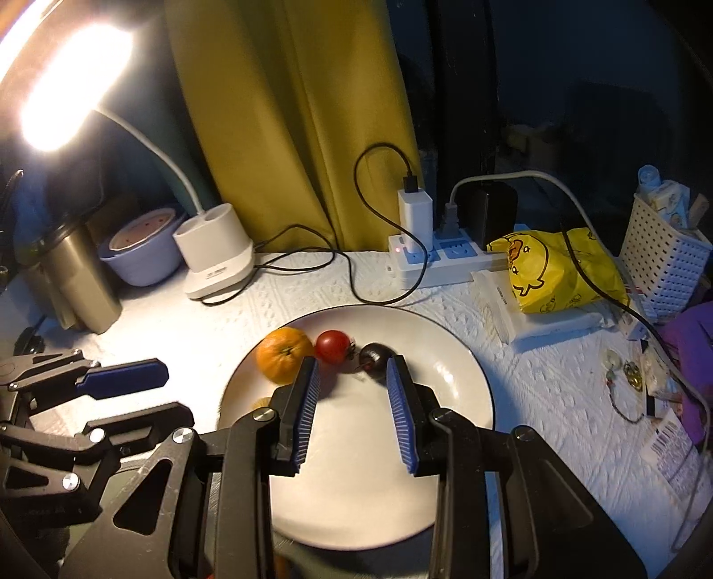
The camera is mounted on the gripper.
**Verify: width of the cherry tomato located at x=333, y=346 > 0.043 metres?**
No.

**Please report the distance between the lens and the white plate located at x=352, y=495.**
Approx. 13.0 centimetres.

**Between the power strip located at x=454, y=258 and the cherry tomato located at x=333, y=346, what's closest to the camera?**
The cherry tomato.

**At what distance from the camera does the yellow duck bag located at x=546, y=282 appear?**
Approx. 18.0 centimetres.

